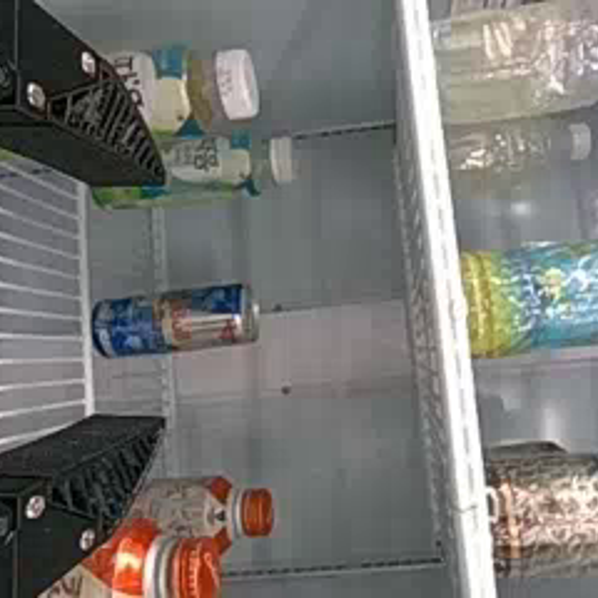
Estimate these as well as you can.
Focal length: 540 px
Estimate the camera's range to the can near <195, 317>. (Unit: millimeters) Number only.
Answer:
440
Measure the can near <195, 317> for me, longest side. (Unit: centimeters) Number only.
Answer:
13.5
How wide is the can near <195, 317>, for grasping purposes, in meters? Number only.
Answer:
0.050
